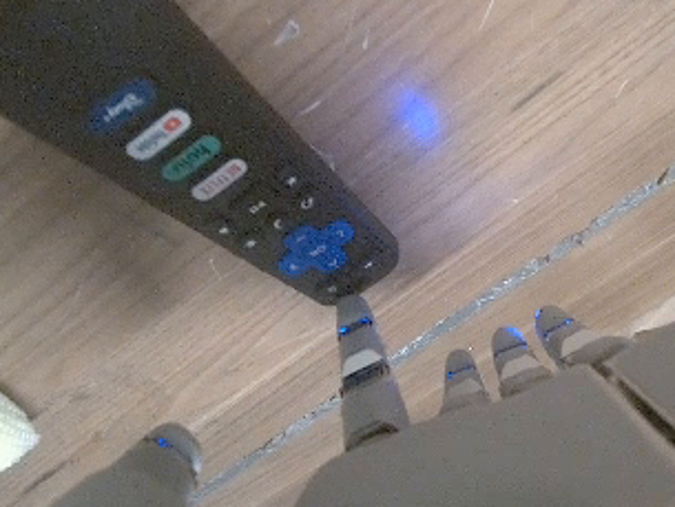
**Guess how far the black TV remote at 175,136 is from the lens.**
13.3 cm

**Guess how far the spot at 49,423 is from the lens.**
24.1 cm

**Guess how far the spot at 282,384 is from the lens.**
29.0 cm

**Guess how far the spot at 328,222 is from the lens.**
17.0 cm

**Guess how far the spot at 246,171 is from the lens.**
14.6 cm

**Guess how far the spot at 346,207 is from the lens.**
16.8 cm

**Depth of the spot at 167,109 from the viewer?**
12.8 cm

